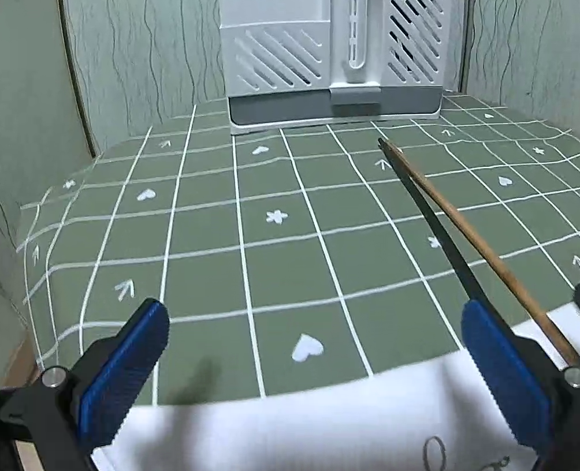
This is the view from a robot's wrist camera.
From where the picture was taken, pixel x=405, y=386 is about 5.6 inches away.
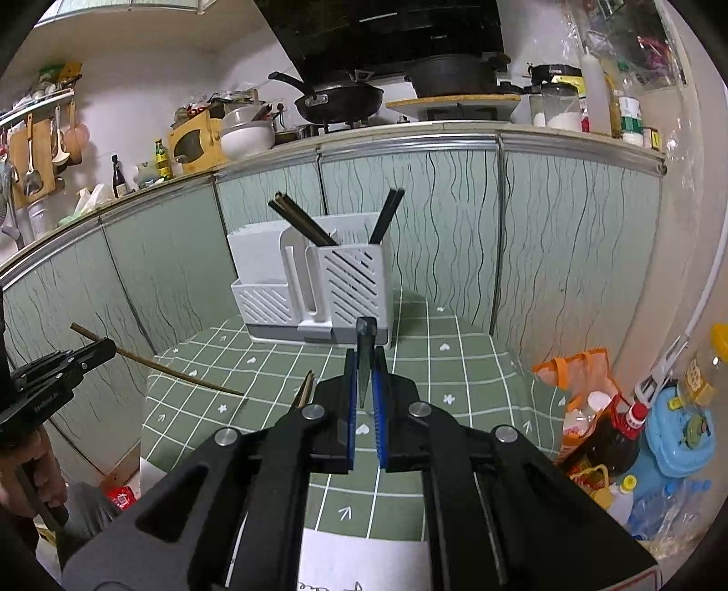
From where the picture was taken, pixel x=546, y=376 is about 20.0 inches away.
